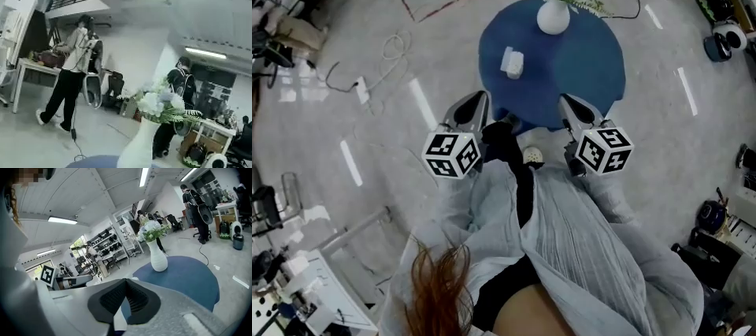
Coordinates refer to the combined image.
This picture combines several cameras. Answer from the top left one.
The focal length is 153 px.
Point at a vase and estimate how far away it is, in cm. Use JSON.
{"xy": [135, 154], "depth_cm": 41.4}
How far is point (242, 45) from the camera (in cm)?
321.9
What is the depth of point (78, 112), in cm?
301.7
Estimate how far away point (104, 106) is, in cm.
413.2
